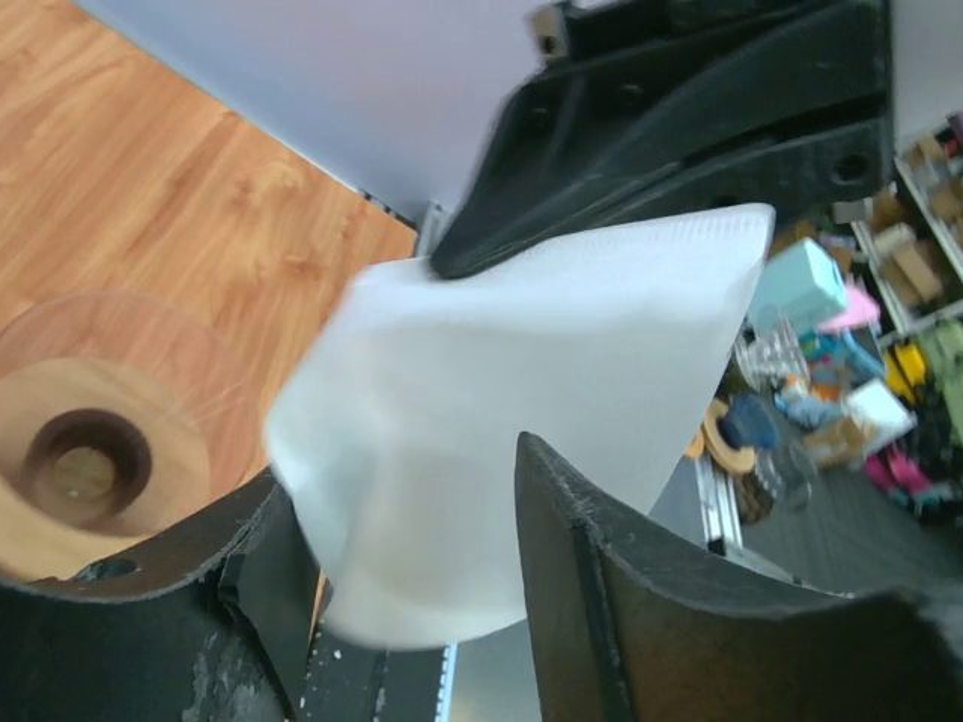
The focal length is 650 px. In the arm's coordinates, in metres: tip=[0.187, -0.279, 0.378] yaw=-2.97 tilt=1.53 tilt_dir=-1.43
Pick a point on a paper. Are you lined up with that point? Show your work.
Paper: at (568, 346)
Spot straight below the gripper: (105, 689)
Offset right in the image ~ 0.021 m
Offset up in the image ~ 0.019 m
Image right, in the arm's axes = (cos(yaw), sin(yaw)) = (cos(-2.97), sin(-2.97)) = (-0.985, -0.171)
Image up, in the arm's axes = (-sin(yaw), cos(yaw)) = (0.171, -0.985)
Move = offset right * image right + offset up * image up = 0.021 * (-0.985, -0.171) + 0.019 * (0.171, -0.985) = (-0.017, -0.022) m
Target = tip + move = (0.187, -0.279) + (-0.017, -0.022) = (0.170, -0.301) m
Distance to move = sqrt((-0.017)**2 + (-0.022)**2) = 0.028 m
Lined up (within 0.02 m)? 0.028 >= 0.02, so no
